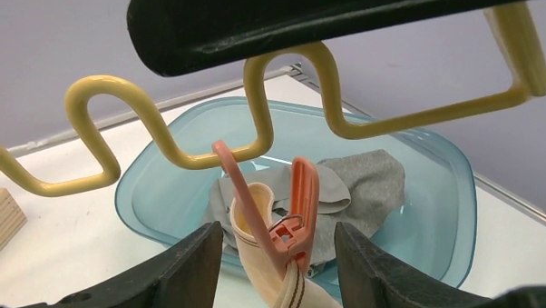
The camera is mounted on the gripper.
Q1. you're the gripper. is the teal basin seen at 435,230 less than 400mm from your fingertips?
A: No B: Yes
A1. B

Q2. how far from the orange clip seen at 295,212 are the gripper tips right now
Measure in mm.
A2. 24mm

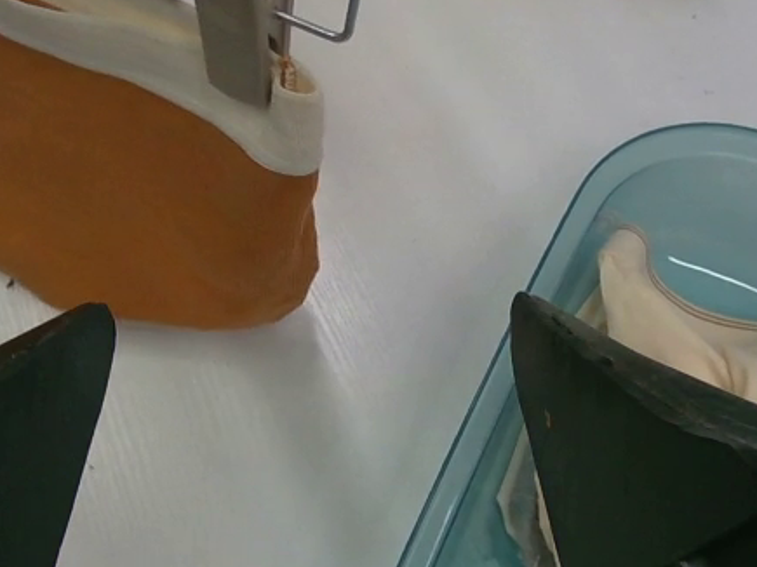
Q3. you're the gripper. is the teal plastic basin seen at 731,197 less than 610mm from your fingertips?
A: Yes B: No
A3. A

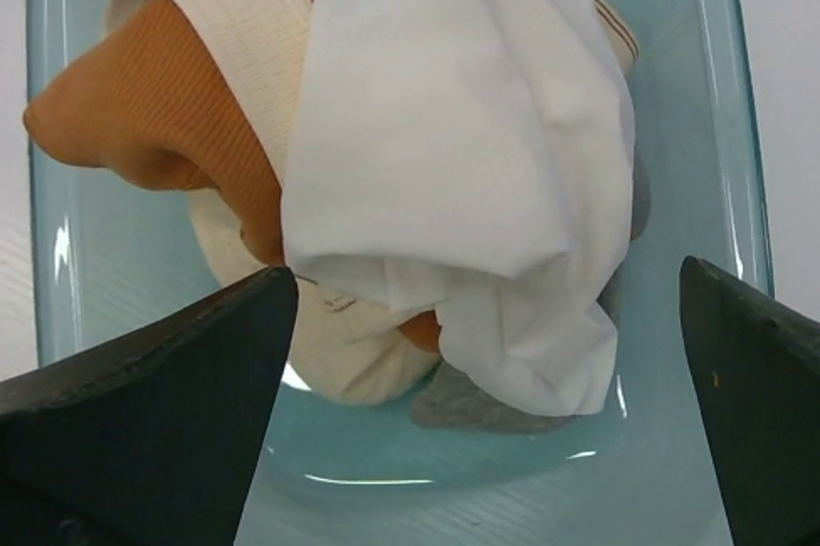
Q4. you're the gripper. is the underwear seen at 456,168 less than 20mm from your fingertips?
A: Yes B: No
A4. B

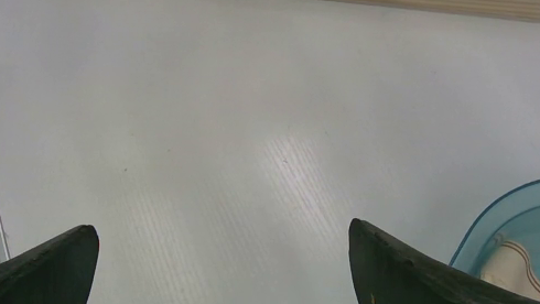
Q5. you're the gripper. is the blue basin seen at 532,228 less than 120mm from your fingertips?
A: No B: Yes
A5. A

